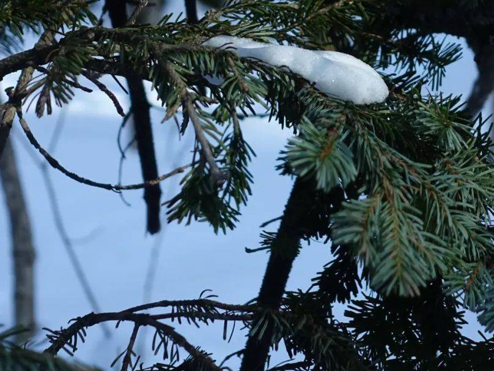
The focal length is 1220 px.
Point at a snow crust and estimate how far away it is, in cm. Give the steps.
Pixel: (312, 67)
Opposite edges: (207, 40), (387, 91)
Apparent span = √((387 − 207)² + (91 − 40)²) = 187 px
Physical span ≈ 12.2 cm
Depth = focal length × physical span ÷ apparent span = 1220 × 12.2 ÷ 187 = 79.6 cm
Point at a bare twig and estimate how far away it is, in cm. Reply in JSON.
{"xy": [177, 341], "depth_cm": 78.6}
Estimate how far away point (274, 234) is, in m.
0.897
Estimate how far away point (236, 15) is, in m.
0.842
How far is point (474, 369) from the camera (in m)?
0.819
